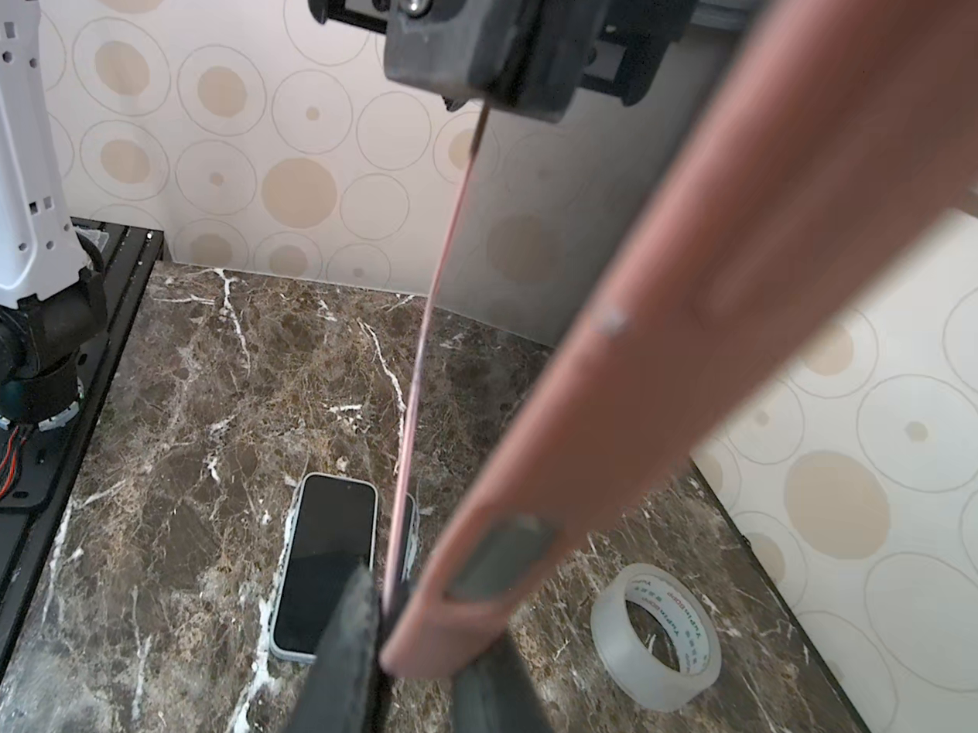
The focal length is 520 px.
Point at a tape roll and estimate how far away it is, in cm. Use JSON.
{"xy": [661, 688], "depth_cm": 42.5}
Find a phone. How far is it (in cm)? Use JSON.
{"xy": [332, 546], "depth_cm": 45.5}
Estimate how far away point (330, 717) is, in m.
0.061
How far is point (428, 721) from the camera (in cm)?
38.5
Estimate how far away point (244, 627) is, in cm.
39.7
